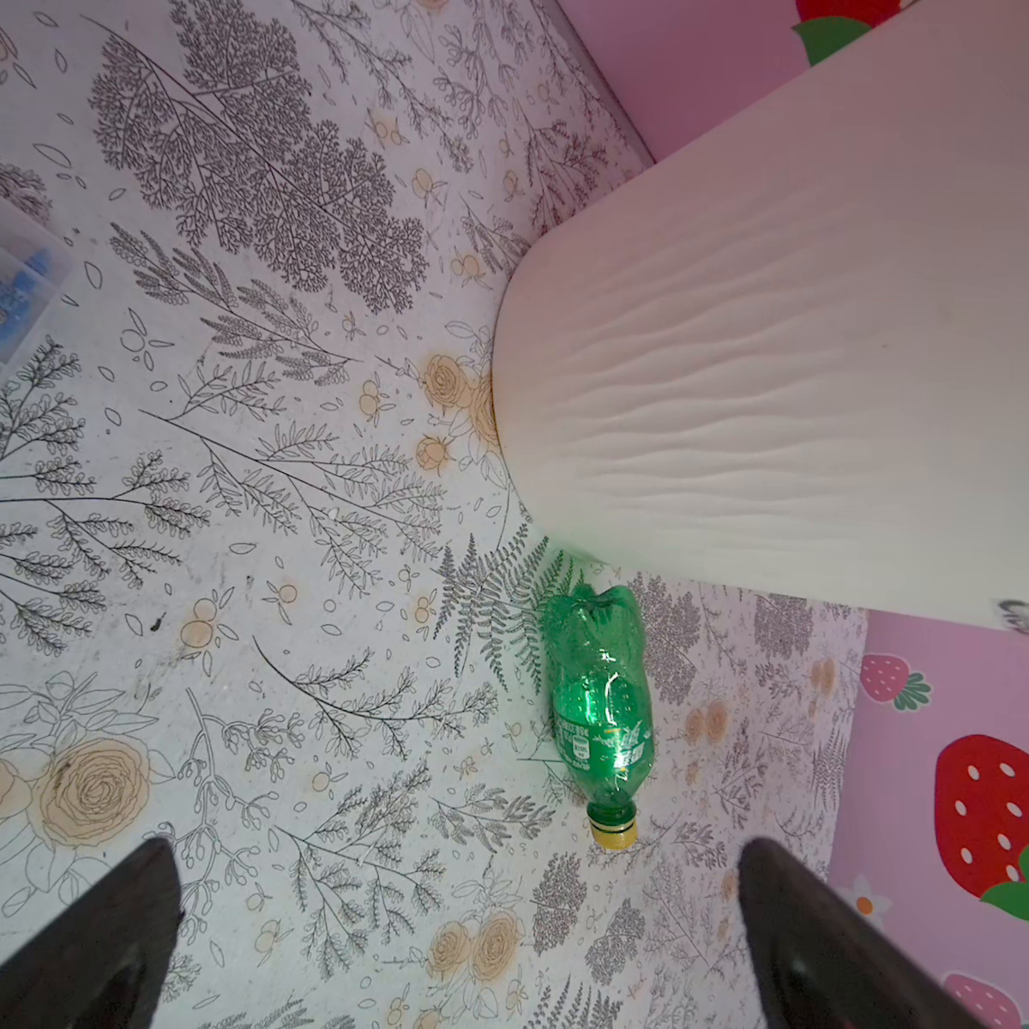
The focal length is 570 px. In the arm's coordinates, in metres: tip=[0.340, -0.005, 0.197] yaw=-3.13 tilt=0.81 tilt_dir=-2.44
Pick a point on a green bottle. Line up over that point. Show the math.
Green bottle: at (600, 704)
Where the gripper would land: (172, 679)
Gap right in the image ≈ 0.225 m
Gap up in the image ≈ -0.037 m
Image right, in the arm's axes = (cos(yaw), sin(yaw)) = (cos(-3.13), sin(-3.13)) = (-1.000, -0.012)
Image up, in the arm's axes = (-sin(yaw), cos(yaw)) = (0.012, -1.000)
Move = gap right × image right + gap up × image up = 0.225 × (-1.000, -0.012) + (-0.037) × (0.012, -1.000) = (-0.225, 0.034) m
New position = tip + move = (0.340, -0.005) + (-0.225, 0.034) = (0.115, 0.029) m
Length of the move = √((-0.225)² + 0.034²) = 0.228 m
Lined up before moving (within 0.02 m)? 0.228 ≥ 0.02, so no
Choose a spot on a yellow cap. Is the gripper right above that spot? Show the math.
Yellow cap: at (616, 838)
Where the gripper would land: (172, 679)
Gap right in the image ≈ 0.260 m
Gap up in the image ≈ -0.127 m
Image right, in the arm's axes = (cos(yaw), sin(yaw)) = (cos(-3.13), sin(-3.13)) = (-1.000, -0.012)
Image up, in the arm's axes = (-sin(yaw), cos(yaw)) = (0.012, -1.000)
Move = gap right × image right + gap up × image up = 0.260 × (-1.000, -0.012) + (-0.127) × (0.012, -1.000) = (-0.262, 0.124) m
New position = tip + move = (0.340, -0.005) + (-0.262, 0.124) = (0.078, 0.119) m
Length of the move = √((-0.262)² + 0.124²) = 0.290 m
Lined up (within 0.02 m)? 0.290 ≥ 0.02, so no
